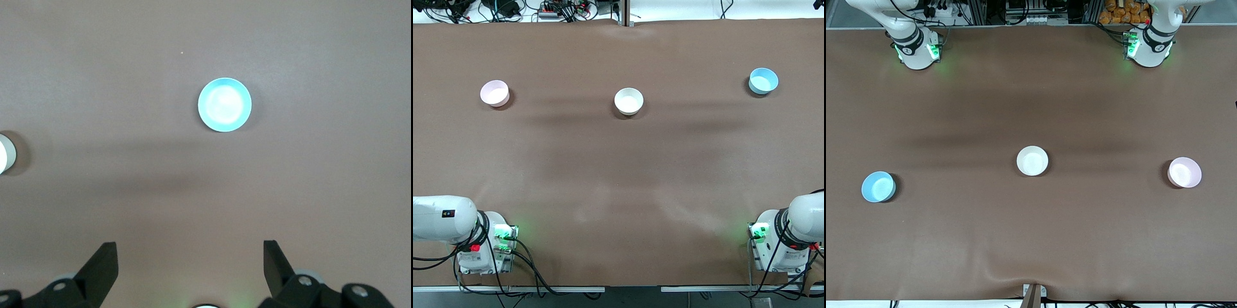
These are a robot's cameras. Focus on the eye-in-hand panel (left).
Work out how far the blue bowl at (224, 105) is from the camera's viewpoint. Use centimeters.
59.4cm
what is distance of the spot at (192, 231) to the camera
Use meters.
0.663m
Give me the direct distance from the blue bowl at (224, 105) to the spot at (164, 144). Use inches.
7.0in
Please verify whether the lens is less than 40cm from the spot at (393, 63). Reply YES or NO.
NO
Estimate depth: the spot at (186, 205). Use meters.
0.650m
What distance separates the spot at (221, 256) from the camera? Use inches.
26.5in
